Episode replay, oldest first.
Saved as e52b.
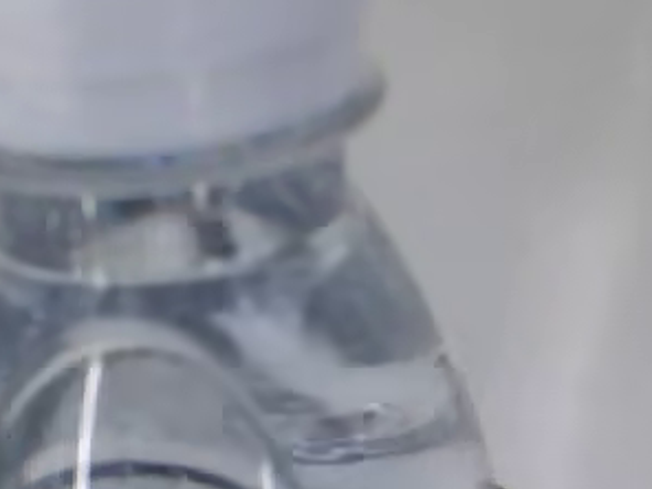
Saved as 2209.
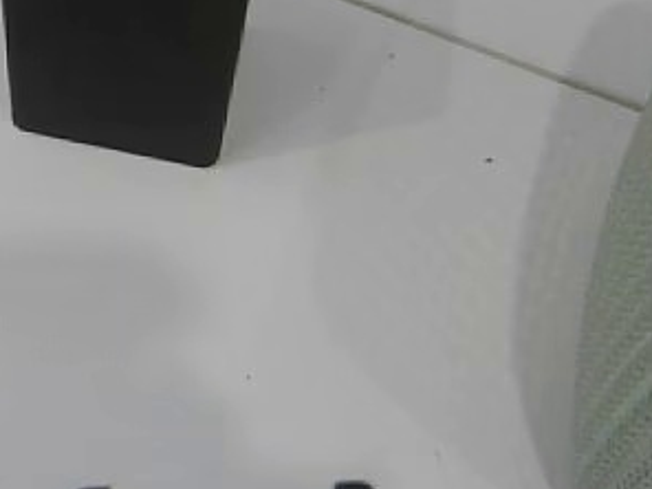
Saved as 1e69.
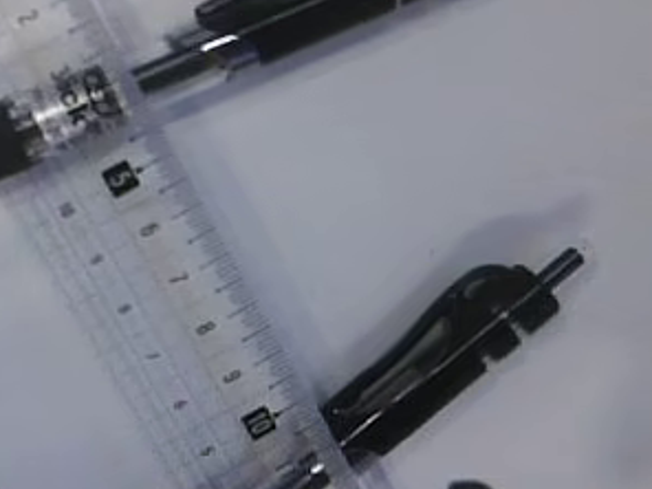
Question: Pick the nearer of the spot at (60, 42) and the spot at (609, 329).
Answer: The spot at (60, 42)

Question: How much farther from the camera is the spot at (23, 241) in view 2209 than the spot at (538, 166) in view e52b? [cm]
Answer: 9.8 centimetres

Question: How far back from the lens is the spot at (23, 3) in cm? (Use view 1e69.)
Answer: 17.5 centimetres

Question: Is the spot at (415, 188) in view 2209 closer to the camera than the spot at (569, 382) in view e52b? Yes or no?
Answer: No

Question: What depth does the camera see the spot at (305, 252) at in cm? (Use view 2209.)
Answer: 37.0 centimetres

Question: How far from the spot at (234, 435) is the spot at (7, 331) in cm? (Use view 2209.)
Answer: 7.9 centimetres

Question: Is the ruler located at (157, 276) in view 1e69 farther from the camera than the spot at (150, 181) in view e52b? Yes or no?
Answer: No

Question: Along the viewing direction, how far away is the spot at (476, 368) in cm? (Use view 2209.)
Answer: 35.7 centimetres

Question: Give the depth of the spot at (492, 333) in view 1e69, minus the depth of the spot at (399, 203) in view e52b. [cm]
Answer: -6.3 centimetres

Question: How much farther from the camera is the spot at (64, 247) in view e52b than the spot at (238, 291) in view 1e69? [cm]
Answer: 9.8 centimetres

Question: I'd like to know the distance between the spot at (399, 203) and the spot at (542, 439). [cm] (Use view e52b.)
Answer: 6.5 centimetres

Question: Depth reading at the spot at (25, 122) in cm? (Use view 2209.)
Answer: 37.1 centimetres

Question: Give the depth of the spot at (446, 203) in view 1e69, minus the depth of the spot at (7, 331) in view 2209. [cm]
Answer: -13.1 centimetres

